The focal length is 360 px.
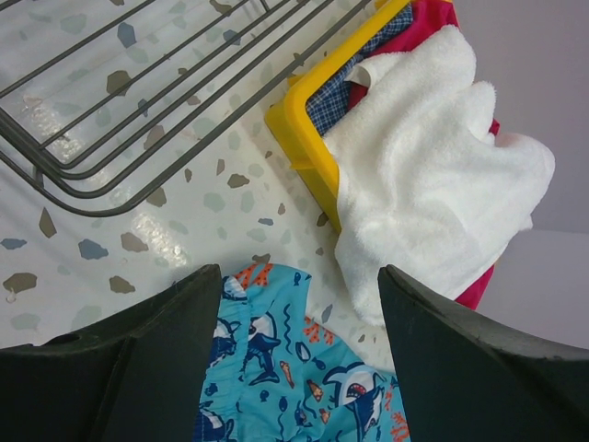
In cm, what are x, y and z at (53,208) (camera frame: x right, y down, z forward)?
(-15.6, -1.1, 22.5)

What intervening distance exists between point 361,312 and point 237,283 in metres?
0.124

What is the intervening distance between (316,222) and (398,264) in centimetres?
9.8

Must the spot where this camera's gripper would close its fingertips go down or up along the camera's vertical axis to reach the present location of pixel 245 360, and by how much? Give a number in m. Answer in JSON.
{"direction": "down", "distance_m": 0.086}

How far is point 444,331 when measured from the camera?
80 millimetres

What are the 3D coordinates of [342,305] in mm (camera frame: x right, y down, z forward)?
(46, 88, 406)

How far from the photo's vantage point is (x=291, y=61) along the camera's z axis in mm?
328

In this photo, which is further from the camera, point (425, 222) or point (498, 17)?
point (498, 17)

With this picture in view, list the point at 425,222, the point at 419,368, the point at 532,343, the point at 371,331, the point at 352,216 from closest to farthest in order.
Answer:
the point at 532,343
the point at 419,368
the point at 352,216
the point at 425,222
the point at 371,331

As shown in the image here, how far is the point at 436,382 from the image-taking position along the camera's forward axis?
0.276 ft

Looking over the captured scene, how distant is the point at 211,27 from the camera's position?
277 millimetres

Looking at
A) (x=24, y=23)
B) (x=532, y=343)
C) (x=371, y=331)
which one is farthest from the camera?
(x=371, y=331)

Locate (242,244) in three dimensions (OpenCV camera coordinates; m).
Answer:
(-0.052, 0.015, 0.315)

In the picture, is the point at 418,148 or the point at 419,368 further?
the point at 418,148

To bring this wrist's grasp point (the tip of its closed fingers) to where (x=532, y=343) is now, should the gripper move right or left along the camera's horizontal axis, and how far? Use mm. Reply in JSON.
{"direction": "right", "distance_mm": 45}

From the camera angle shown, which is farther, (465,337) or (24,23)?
(24,23)

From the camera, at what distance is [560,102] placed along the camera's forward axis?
485mm

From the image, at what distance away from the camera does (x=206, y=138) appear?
11.20 inches

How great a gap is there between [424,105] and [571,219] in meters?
0.479

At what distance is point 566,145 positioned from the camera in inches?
20.55

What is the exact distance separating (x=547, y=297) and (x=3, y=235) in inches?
26.40

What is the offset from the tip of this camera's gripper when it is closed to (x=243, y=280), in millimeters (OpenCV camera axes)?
(-43, 23, 129)

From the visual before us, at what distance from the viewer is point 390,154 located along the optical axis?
30.1 centimetres

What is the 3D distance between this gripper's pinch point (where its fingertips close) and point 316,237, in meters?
0.221

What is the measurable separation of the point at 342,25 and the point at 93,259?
0.312 meters

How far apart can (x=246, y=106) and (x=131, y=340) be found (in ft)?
0.862

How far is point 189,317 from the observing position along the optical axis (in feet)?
0.344
